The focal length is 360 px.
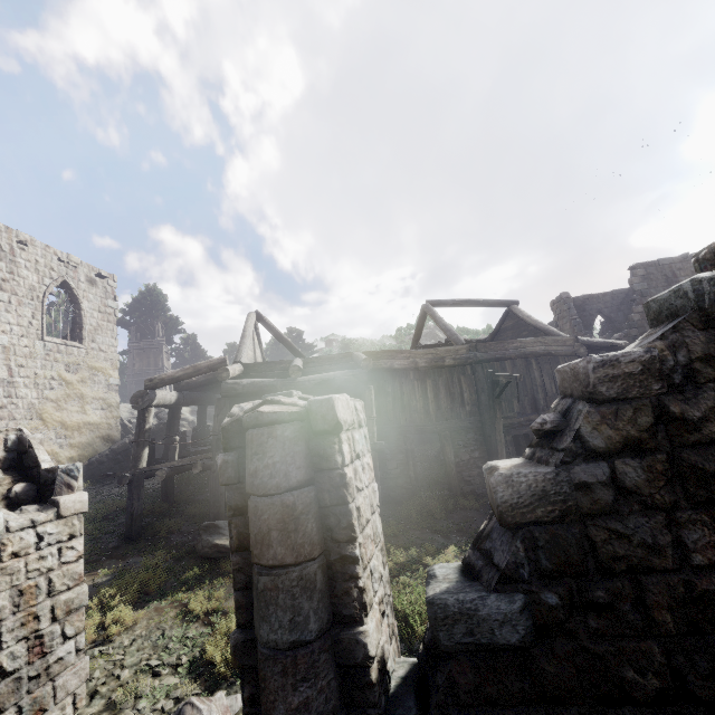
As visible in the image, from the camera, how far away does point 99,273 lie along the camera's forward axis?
18297mm

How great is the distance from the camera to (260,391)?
11.0m

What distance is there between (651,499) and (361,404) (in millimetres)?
2947

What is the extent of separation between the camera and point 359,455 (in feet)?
13.1

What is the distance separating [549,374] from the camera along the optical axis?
14.6 metres

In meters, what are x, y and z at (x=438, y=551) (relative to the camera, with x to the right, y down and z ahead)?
(2.12, 5.07, 9.36)

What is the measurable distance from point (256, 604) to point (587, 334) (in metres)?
25.2

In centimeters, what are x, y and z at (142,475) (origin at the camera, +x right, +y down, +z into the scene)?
(-629, 345, 1046)

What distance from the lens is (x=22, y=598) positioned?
15.1 feet

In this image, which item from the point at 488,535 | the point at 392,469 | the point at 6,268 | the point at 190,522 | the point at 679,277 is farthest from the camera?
the point at 679,277

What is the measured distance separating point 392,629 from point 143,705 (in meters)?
4.01

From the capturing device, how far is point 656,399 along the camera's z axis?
122 inches

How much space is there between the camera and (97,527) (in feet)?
34.6

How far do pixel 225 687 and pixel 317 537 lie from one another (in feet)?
13.9

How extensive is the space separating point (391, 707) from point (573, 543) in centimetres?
227

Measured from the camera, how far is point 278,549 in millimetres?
3109

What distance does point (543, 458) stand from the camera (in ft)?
11.4

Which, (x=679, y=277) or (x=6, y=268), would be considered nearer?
(x=6, y=268)

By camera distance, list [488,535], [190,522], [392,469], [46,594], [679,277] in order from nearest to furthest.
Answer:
1. [488,535]
2. [46,594]
3. [190,522]
4. [392,469]
5. [679,277]

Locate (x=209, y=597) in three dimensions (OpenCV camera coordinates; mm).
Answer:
(-3110, 5035, 7512)

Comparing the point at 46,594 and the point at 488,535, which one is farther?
the point at 46,594

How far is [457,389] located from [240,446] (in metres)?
11.6

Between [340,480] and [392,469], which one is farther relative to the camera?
[392,469]
